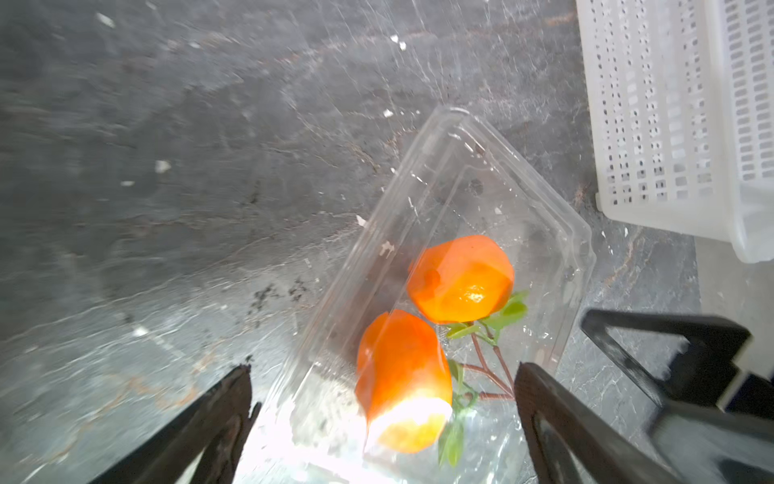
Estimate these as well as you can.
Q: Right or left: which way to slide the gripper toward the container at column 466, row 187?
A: Pretty sure it's right.
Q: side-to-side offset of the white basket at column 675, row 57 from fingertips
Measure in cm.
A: I'd say 22.1 cm right.
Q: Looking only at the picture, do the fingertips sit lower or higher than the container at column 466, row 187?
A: The fingertips are lower in the picture.
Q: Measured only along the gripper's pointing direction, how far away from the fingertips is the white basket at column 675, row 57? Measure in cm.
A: The white basket at column 675, row 57: 17.7 cm.
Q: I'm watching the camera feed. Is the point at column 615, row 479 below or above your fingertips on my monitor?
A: In the image, the point at column 615, row 479 is below the fingertips.
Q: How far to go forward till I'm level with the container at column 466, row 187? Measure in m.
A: 0.149 m.
